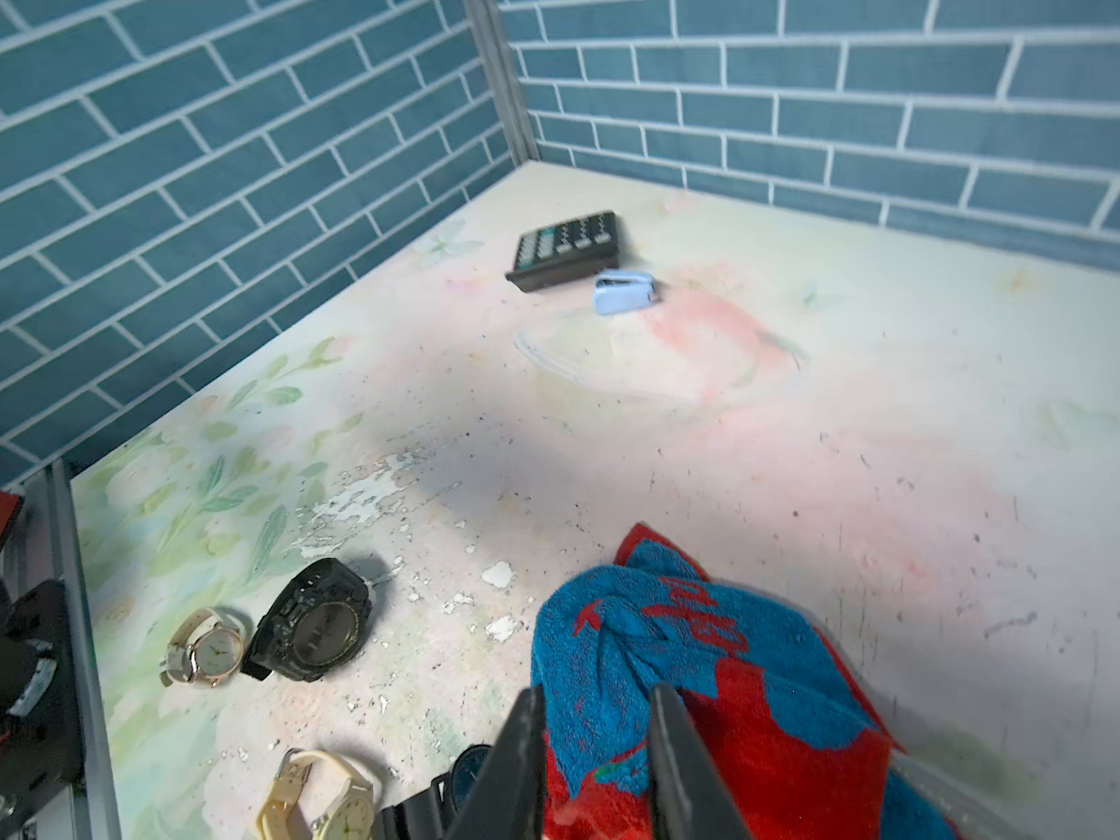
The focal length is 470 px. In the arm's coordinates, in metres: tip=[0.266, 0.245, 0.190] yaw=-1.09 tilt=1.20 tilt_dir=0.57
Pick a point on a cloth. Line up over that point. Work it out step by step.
Cloth: at (639, 625)
Spot straight below the gripper: (671, 809)
Offset right in the picture ≈ -0.005 m
Offset up in the picture ≈ 0.068 m
Picture right, in the arm's axes = (cos(yaw), sin(yaw)) = (cos(-1.09), sin(-1.09)) = (0.462, -0.887)
Picture up, in the arm's axes = (-sin(yaw), cos(yaw)) = (0.887, 0.462)
Move = offset right × picture right + offset up × picture up = -0.005 × (0.462, -0.887) + 0.068 × (0.887, 0.462) = (0.058, 0.036) m
Goal = tip + move = (0.266, 0.245) + (0.058, 0.036) = (0.324, 0.281) m
Distance to move = √(0.058² + 0.036²) = 0.068 m
Lined up before the move (within 0.02 m)? 0.068 ≥ 0.02, so no
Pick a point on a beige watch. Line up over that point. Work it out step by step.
Beige watch: at (205, 652)
Spot straight below the gripper: (671, 809)
Offset right in the picture ≈ -0.300 m
Offset up in the picture ≈ 0.081 m
Picture right, in the arm's axes = (cos(yaw), sin(yaw)) = (cos(-1.09), sin(-1.09)) = (0.462, -0.887)
Picture up, in the arm's axes = (-sin(yaw), cos(yaw)) = (0.887, 0.462)
Move = offset right × picture right + offset up × picture up = -0.300 × (0.462, -0.887) + 0.081 × (0.887, 0.462) = (-0.067, 0.304) m
Goal = tip + move = (0.266, 0.245) + (-0.067, 0.304) = (0.199, 0.549) m
Distance to move = √((-0.067)² + 0.304²) = 0.311 m
Lined up before the move (within 0.02 m)? 0.311 ≥ 0.02, so no
